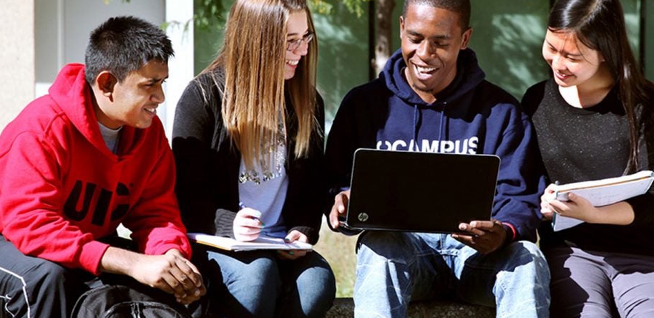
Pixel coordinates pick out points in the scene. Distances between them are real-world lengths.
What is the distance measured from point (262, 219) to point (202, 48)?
20.1 feet

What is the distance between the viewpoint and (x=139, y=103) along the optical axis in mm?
3338

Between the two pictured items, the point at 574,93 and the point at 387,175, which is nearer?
the point at 387,175

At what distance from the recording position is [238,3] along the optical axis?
3.75 metres

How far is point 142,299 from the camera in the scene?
3175 mm

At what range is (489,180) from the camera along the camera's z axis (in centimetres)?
328

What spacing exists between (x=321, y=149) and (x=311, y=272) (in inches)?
22.4

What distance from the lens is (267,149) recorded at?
370 cm

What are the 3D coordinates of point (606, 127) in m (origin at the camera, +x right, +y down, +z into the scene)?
(1.03, -0.12, 3.71)

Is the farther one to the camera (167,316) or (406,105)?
(406,105)

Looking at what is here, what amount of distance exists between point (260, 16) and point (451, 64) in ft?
2.41

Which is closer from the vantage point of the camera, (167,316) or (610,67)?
(167,316)

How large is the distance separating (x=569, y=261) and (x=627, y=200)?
0.31 metres

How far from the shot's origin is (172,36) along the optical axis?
9371mm

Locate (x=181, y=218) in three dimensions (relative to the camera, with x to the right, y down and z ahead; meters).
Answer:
(-0.54, 0.22, 3.69)

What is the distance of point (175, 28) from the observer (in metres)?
9.36

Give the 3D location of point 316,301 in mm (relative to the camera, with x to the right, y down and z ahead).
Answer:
(-36, 489, 3438)

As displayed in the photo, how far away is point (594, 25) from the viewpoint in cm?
366

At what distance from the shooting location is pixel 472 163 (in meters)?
3.26

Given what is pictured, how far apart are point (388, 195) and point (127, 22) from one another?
1.09 meters

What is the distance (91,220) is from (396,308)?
1071mm
